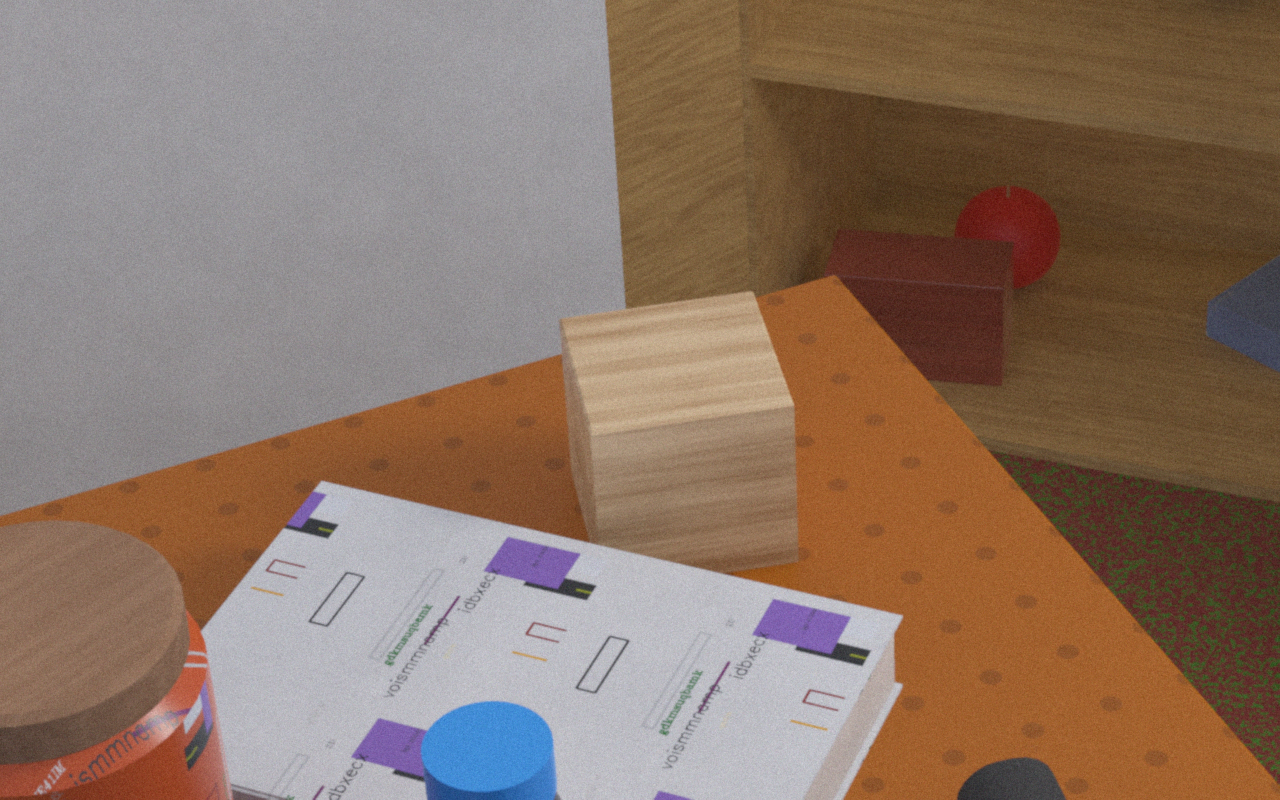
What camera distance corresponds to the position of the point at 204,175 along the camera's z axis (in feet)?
4.116

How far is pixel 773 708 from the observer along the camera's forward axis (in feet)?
2.888

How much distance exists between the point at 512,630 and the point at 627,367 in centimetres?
9.3

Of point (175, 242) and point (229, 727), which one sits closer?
point (229, 727)

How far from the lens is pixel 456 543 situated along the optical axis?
0.946 m

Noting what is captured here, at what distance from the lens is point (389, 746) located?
2.874 feet

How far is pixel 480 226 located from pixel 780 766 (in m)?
0.501

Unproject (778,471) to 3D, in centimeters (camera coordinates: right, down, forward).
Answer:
(4.1, 2.1, 95.0)

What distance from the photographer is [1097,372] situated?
89.39 inches

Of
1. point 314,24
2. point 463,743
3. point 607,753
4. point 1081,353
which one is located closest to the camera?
point 463,743

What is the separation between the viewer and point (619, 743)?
872mm

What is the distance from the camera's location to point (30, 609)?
2.419 feet

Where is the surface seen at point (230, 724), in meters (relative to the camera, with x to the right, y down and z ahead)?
(-0.114, 0.090, 0.887)

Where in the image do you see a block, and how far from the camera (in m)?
(682, 433), 0.935 m

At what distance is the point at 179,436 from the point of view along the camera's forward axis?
4.324ft

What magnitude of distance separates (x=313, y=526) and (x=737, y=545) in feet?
0.419

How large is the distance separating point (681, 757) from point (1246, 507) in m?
1.350

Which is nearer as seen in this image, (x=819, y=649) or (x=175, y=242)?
(x=819, y=649)
